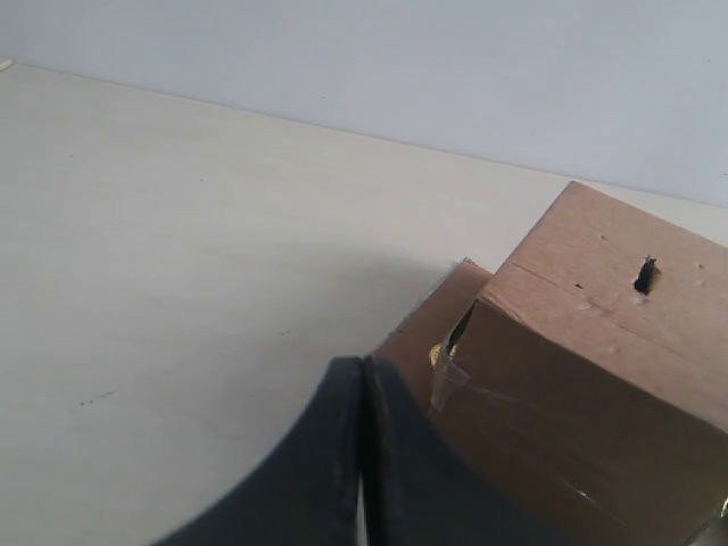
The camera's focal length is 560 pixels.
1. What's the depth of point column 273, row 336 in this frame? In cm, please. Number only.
37.5
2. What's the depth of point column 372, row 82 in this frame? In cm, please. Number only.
64.1
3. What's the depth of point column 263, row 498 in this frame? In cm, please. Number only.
6.7
